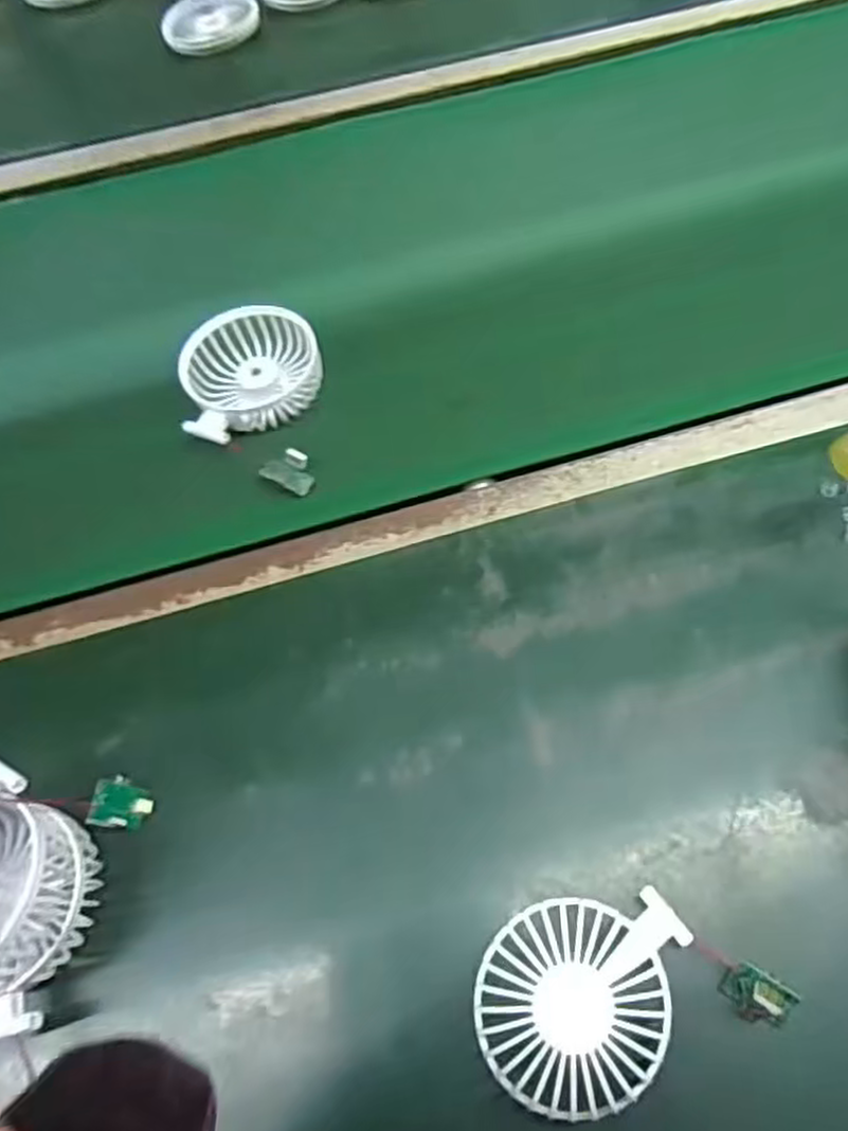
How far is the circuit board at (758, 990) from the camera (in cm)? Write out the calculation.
Opposite edges: (722, 973), (789, 1015)
Actual size ≈ 3.6 cm
Size in the image = √((789 - 722)² + (1015 - 973)²) = 79 px
Focal length ≈ 760 px
Distance = focal length · actual size / size in the image = 760 · 3.6 / 79 = 34.6 cm
